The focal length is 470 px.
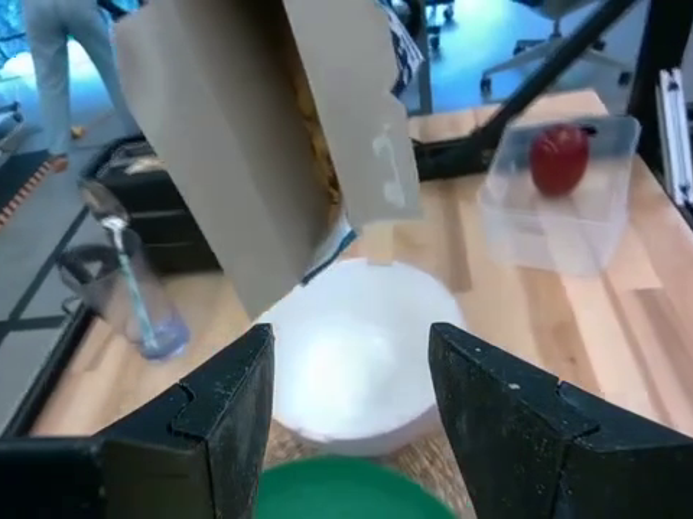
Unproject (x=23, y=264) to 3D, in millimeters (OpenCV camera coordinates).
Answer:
(-1641, 25, 2235)

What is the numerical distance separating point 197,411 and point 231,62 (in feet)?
0.705

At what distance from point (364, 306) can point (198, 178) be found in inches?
10.22

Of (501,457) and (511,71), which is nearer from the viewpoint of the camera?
(501,457)

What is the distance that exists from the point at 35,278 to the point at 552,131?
2.359m

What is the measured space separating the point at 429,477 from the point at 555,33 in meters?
2.542

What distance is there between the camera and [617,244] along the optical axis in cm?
53.3

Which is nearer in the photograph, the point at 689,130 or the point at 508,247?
the point at 508,247

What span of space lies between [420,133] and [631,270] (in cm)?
38.9

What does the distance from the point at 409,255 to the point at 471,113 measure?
0.342 m

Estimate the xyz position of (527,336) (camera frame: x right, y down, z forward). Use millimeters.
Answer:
(175, 76, 469)

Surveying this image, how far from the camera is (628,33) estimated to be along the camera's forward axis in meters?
2.529

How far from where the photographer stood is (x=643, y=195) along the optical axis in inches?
22.78

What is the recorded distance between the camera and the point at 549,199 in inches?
23.50

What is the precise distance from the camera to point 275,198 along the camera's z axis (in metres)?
0.275

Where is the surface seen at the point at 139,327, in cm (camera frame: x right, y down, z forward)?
(-23.2, 7.7, 50.4)

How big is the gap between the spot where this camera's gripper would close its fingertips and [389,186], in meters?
0.164

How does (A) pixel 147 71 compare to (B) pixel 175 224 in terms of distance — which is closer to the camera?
(A) pixel 147 71

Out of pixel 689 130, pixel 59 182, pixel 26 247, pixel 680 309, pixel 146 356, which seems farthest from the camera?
pixel 59 182

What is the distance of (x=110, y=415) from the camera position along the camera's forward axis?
0.489 metres

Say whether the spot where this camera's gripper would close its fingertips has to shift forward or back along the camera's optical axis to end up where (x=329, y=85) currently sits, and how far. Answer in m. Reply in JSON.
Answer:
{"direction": "forward", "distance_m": 0.116}

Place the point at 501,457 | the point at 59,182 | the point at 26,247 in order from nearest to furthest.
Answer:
the point at 501,457 → the point at 26,247 → the point at 59,182

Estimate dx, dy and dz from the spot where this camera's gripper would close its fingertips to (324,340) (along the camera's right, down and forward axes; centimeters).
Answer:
(-2.4, 6.0, 34.9)

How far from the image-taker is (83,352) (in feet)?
1.859

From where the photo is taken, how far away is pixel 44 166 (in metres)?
3.014

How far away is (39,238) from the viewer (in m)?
2.392

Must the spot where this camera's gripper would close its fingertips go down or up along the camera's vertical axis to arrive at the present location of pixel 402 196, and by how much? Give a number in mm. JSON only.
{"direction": "up", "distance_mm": 55}
